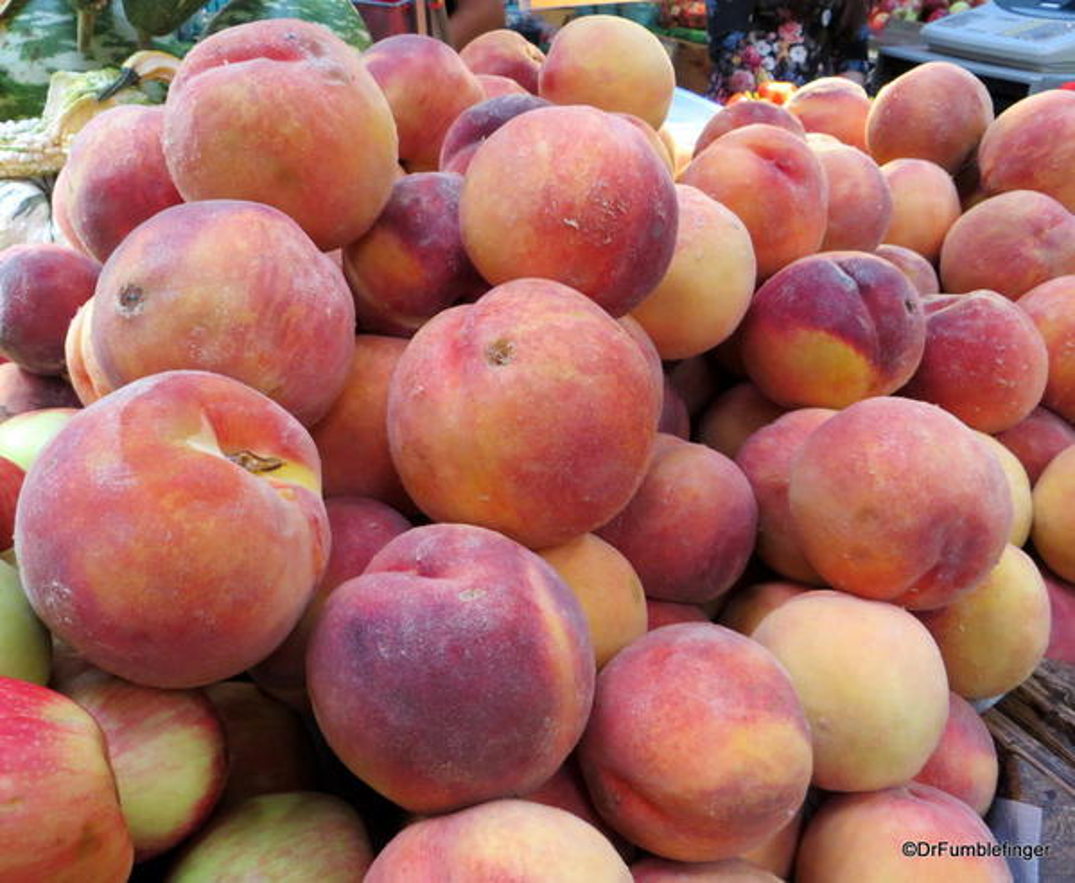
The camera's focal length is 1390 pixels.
Width of the peach with bruise at [198, 515] greater than 10cm?
Answer:
no
